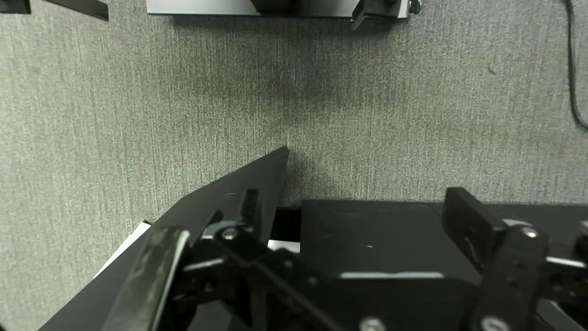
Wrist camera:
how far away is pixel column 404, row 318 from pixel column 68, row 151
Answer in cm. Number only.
114.1
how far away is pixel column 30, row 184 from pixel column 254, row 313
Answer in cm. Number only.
120.5
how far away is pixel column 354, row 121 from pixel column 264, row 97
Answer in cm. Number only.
25.7
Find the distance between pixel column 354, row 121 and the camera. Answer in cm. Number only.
92.8
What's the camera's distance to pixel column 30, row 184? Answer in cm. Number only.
101.8
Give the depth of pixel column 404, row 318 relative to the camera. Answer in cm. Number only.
8.1
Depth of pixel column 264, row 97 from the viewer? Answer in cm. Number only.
93.2
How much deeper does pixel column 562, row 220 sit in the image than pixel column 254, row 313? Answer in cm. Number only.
65.1
